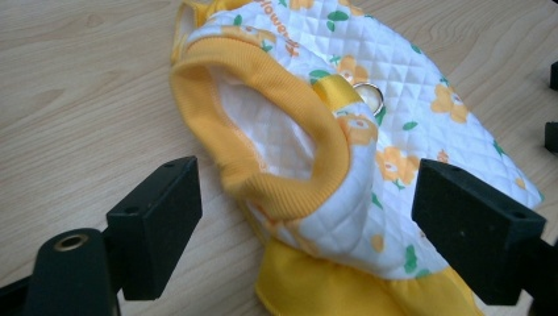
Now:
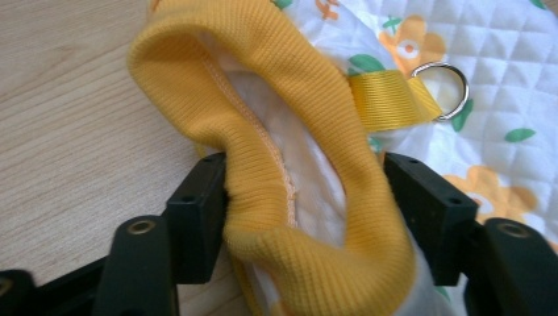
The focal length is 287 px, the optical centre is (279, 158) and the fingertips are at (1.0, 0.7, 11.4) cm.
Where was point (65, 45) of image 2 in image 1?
[113, 70]
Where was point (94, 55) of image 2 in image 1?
[134, 77]
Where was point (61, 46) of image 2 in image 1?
[110, 71]
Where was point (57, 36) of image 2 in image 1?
[107, 64]
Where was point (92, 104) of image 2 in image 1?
[135, 108]
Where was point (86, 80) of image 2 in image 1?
[129, 93]
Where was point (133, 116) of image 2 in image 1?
[163, 116]
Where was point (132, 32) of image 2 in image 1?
[160, 62]
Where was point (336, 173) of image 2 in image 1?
[310, 137]
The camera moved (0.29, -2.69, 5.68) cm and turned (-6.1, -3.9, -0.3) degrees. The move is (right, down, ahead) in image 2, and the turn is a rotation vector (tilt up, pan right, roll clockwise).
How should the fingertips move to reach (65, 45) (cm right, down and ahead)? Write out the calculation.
Match in image 1: (113, 70)
Lens distortion: small
Corrected for the turn = (113, 70) rotated by (6.1, 3.9, 0.3) degrees = (133, 38)
Shift in x = 133 - 65 = 68 px
Pixels from centre = 133 - 279 = -146 px
Depth = (focal length * move right - pixels from centre * move ahead) / shift = (287 * 0.29 - (-146) * 5.68) / 68 = (83.23 - (-829.28)) / 68 = 912.51 / 68 = 13.4 cm
Right of the camera = (x - centre x) * depth / focal length = (65 - 279) * 13.4 / 287 = -10.0 cm
Down from the camera = (y - centre y) * depth / focal length = (45 - 158) * 13.4 / 287 = -5.3 cm
Offset = (right, down, depth) - fingertips = (-10.0, -5.3, 13.4) - (1.0, 0.7, 11.4) = (-11.0, -6.0, 2.0) cm
Between the fingers? no
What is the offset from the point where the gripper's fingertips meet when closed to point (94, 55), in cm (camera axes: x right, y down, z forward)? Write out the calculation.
Match in image 1: (134, 77)
Lens distortion: small
Corrected for the turn = (134, 77) rotated by (6.1, 3.9, 0.3) degrees = (154, 45)
Shift in x = 154 - 94 = 60 px
Pixels from centre = 154 - 279 = -125 px
Depth = (focal length * move right - pixels from centre * move ahead) / shift = (287 * 0.29 - (-125) * 5.68) / 60 = (83.23 - (-710)) / 60 = 793.23 / 60 = 13.2 cm
Right of the camera = (x - centre x) * depth / focal length = (94 - 279) * 13.2 / 287 = -8.5 cm
Down from the camera = (y - centre y) * depth / focal length = (55 - 158) * 13.2 / 287 = -4.7 cm
Offset = (right, down, depth) - fingertips = (-8.5, -4.7, 13.2) - (1.0, 0.7, 11.4) = (-9.5, -5.4, 1.8) cm
Between the fingers? no
